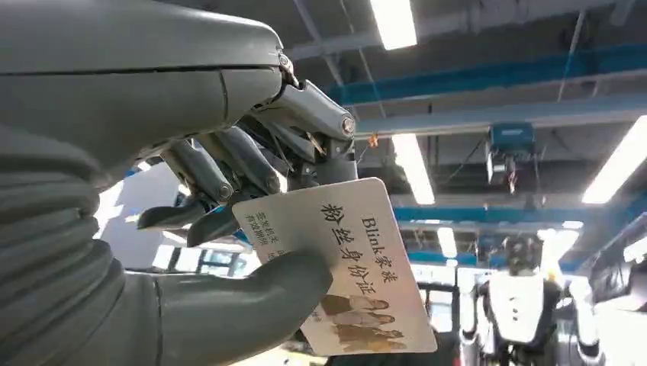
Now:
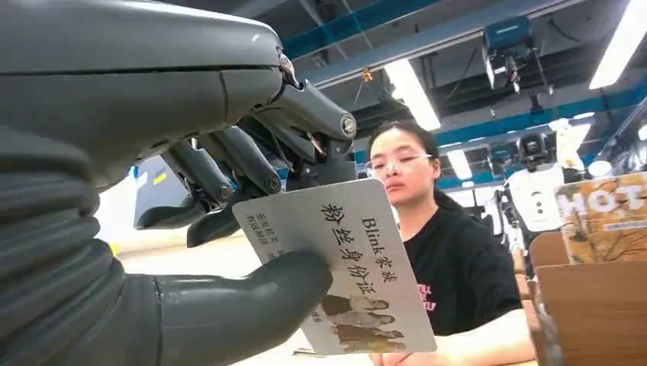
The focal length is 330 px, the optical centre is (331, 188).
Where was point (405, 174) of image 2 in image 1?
hidden
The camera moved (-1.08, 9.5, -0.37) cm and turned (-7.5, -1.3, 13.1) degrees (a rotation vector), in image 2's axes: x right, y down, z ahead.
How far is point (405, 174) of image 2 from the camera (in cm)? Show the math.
In image 1: hidden, so can't triangulate
Depth by eye ≈ 77.0 cm
